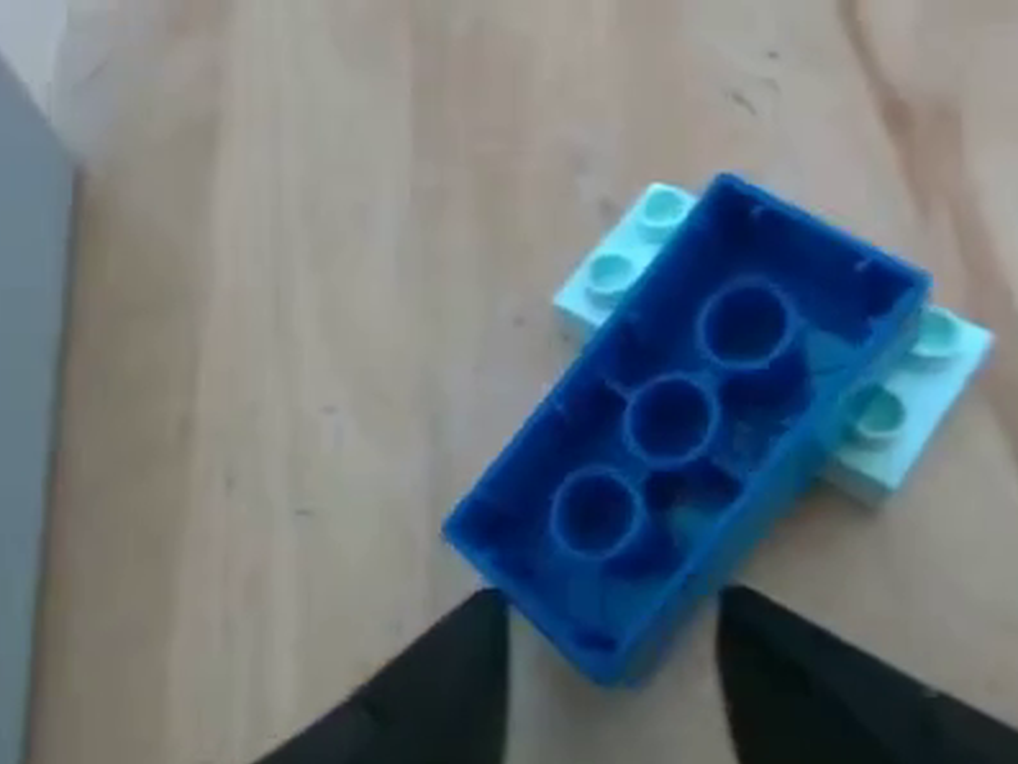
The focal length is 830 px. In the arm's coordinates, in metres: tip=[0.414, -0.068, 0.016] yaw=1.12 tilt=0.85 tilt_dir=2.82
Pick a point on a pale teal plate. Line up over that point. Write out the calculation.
Pale teal plate: at (909, 408)
Where the gripper would land: (607, 615)
Error right in the picture ≈ 0.046 m
Error up in the picture ≈ 0.030 m
Picture right, in the arm's axes = (cos(yaw), sin(yaw)) = (cos(1.12), sin(1.12)) = (0.436, 0.900)
Picture up, in the arm's axes = (-sin(yaw), cos(yaw)) = (-0.900, 0.436)
Move = error right × picture right + error up × picture up = 0.046 × (0.436, 0.900) + 0.030 × (-0.900, 0.436) = (-0.007, 0.054) m
Goal = tip + move = (0.414, -0.068) + (-0.007, 0.054) = (0.407, -0.014) m
Distance to move = √((-0.007)² + 0.054²) = 0.054 m
Already lined up (within 0.02 m)? 0.054 ≥ 0.02, so no
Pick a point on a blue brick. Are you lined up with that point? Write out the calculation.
Blue brick: at (691, 462)
Where the gripper would land: (607, 615)
Error right in the picture ≈ 0.012 m
Error up in the picture ≈ 0.016 m
Picture right, in the arm's axes = (cos(yaw), sin(yaw)) = (cos(1.12), sin(1.12)) = (0.436, 0.900)
Picture up, in the arm's axes = (-sin(yaw), cos(yaw)) = (-0.900, 0.436)
Move = error right × picture right + error up × picture up = 0.012 × (0.436, 0.900) + 0.016 × (-0.900, 0.436) = (-0.009, 0.018) m
Goal = tip + move = (0.414, -0.068) + (-0.009, 0.018) = (0.405, -0.050) m
Distance to move = √((-0.009)² + 0.018²) = 0.02012 m
Lined up (within 0.02 m)? 0.02012 ≥ 0.02, so no
